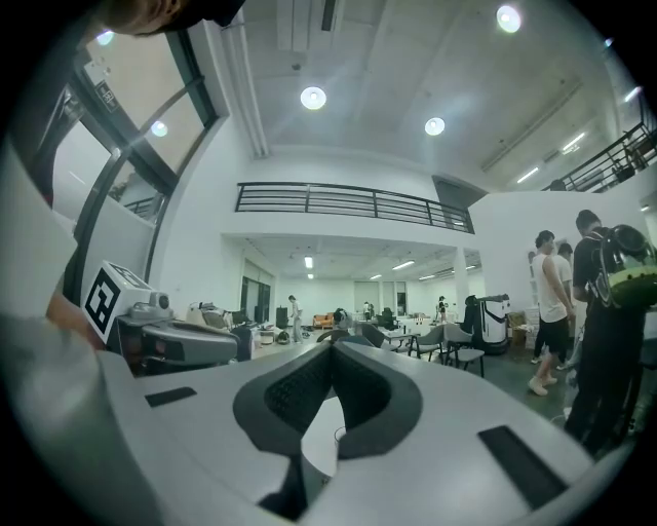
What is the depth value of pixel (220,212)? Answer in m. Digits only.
2.99
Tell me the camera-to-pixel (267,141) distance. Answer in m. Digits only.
3.88
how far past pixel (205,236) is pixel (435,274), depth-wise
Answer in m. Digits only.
4.80
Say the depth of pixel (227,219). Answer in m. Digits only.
3.17
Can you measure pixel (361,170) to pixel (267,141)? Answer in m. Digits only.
3.09
